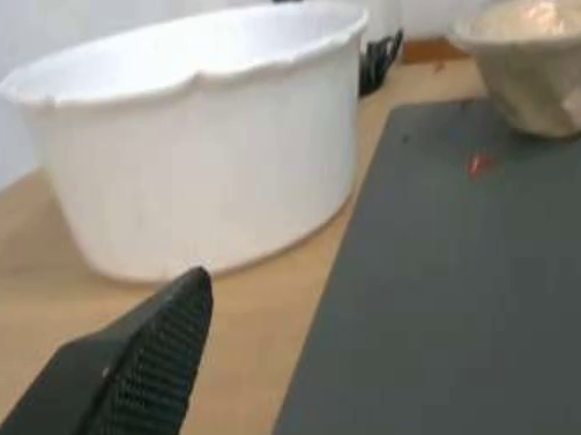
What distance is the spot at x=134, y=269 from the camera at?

About 345 millimeters.

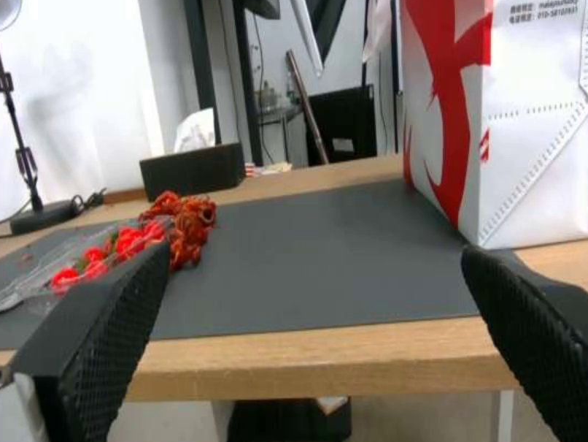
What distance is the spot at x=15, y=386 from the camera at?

About 63 millimeters.

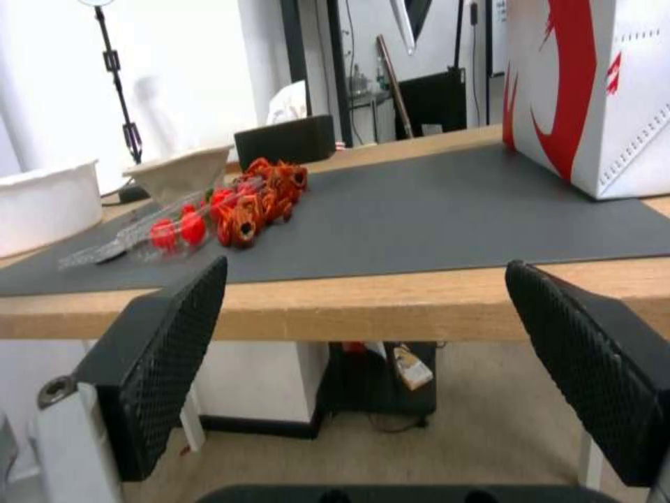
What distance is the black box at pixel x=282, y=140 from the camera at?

About 807 millimeters.

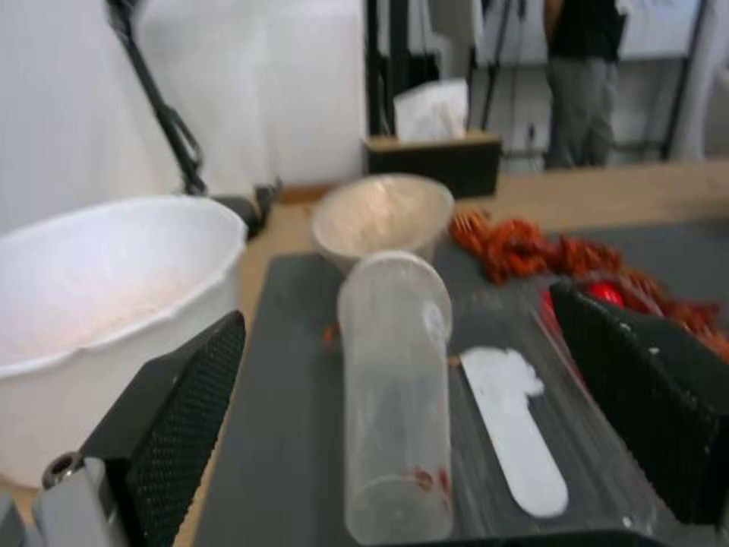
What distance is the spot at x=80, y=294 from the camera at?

About 359 millimeters.

